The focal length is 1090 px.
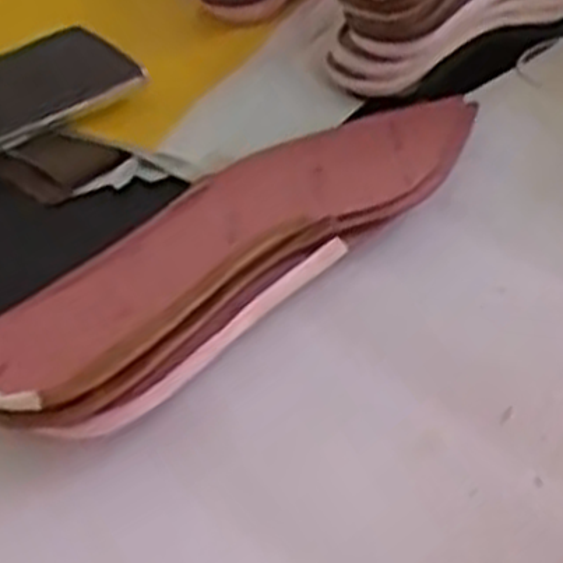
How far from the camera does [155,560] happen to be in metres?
0.334

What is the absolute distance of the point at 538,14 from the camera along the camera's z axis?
1.889 feet

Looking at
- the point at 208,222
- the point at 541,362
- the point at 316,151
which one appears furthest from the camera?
the point at 316,151

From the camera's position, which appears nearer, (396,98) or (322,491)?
(322,491)

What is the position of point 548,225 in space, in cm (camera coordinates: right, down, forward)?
(11.2, -2.3, 45.1)

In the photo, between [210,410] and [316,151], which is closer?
[210,410]

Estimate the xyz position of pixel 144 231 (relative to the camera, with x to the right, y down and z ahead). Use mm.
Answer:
(-53, -20, 433)

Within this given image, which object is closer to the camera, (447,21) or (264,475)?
(264,475)

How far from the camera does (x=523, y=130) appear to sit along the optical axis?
518 mm

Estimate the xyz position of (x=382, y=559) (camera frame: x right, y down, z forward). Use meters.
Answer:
(0.031, 0.085, 0.333)

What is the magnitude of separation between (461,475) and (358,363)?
5.7cm

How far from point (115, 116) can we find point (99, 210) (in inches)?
2.09

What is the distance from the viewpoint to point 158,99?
549 mm

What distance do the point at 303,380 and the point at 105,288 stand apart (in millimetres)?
81

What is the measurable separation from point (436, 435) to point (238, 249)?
0.106 meters

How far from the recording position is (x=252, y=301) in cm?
40.0

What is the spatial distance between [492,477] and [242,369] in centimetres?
9.5

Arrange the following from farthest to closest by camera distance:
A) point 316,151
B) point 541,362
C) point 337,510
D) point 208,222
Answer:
point 316,151 → point 208,222 → point 541,362 → point 337,510

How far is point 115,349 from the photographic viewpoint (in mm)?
368

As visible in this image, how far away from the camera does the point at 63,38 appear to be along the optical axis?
56.6cm

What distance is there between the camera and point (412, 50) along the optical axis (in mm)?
522

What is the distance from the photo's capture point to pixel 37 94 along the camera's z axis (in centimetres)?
59.5

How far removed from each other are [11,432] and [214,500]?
67 mm
